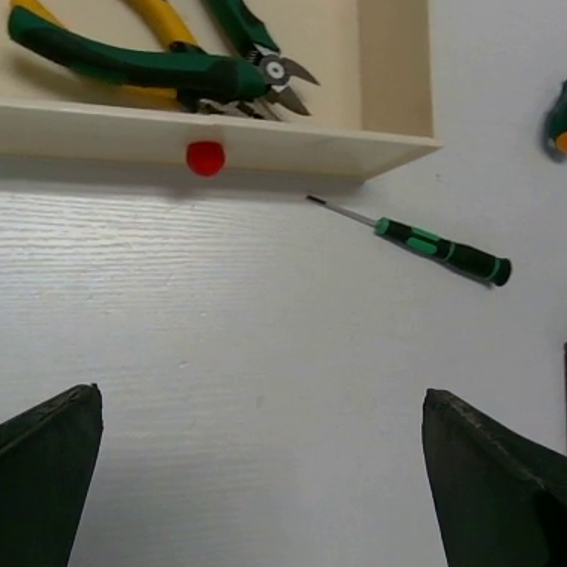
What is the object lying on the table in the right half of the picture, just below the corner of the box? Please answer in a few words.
A green and black screwdriver
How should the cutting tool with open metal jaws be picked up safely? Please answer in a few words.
By the handles, avoiding the blades
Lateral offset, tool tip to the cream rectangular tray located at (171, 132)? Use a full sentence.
The lateral shift required before the jaws line up with the cream rectangular tray located at (171, 132) is 4.4 centimeters to the left.
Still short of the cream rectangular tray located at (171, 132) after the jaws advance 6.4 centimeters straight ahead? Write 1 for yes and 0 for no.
1
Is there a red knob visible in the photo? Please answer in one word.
Yes
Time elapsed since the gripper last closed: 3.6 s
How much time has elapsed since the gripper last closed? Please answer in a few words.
3.6 s
